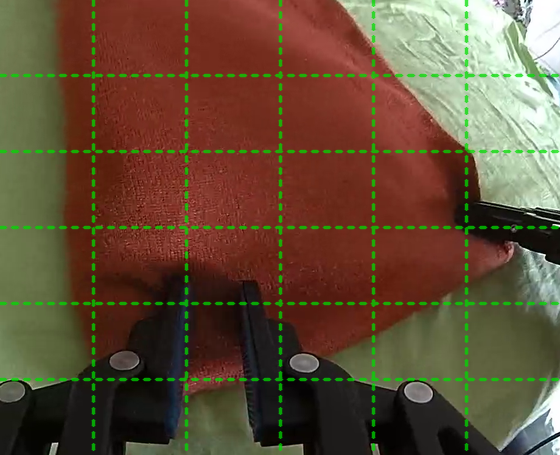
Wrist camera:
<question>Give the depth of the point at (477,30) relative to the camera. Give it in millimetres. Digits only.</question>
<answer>572</answer>
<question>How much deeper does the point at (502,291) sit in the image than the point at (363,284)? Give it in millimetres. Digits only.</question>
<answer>49</answer>
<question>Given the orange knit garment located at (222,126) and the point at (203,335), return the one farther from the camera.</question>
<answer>orange knit garment located at (222,126)</answer>
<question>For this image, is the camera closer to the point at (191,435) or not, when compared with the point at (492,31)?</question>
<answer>yes</answer>
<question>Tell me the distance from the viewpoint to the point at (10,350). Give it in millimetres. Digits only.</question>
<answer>94</answer>
